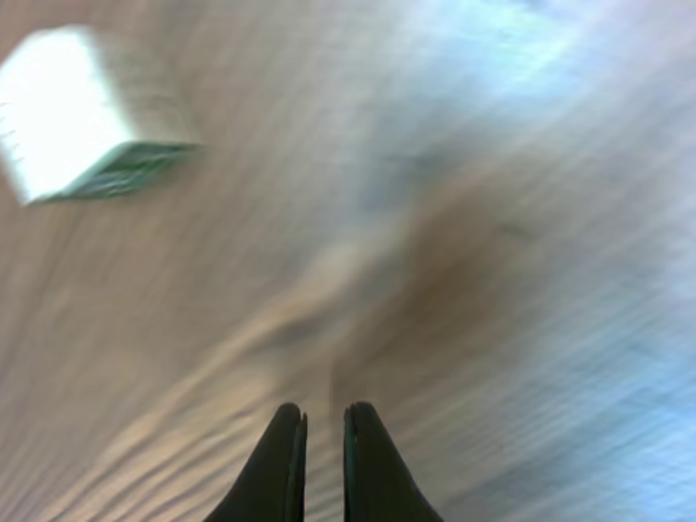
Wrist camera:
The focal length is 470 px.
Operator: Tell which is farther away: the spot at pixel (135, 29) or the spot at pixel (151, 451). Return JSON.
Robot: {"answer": "spot at pixel (151, 451)"}
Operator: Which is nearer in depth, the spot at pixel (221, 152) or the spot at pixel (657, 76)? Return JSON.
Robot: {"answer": "spot at pixel (657, 76)"}
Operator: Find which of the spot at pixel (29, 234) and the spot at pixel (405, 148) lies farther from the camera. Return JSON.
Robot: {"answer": "spot at pixel (29, 234)"}
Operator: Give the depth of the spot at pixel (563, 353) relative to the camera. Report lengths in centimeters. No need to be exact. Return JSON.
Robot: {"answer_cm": 12}
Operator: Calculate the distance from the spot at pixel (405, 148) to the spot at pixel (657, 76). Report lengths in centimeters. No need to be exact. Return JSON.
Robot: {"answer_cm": 5}
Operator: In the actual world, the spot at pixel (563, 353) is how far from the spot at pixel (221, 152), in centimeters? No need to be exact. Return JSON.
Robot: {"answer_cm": 10}
